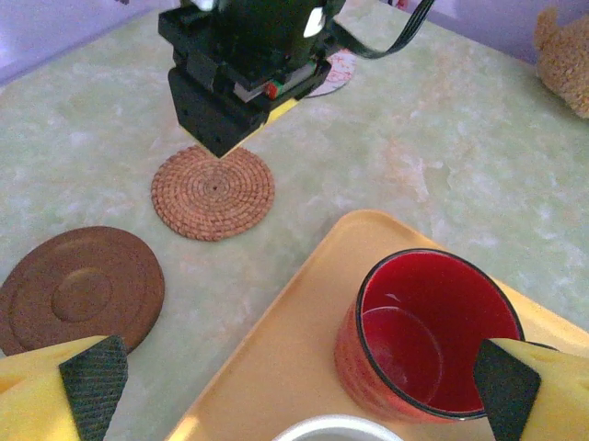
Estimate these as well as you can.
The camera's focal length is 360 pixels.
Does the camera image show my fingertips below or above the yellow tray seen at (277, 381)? Above.
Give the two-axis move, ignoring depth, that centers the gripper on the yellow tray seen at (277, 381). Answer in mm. 14mm left, 140mm down.
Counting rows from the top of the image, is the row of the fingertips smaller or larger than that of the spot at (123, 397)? Smaller.
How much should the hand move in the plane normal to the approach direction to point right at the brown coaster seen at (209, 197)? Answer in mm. 80mm left, 64mm down.
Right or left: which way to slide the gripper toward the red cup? Right.
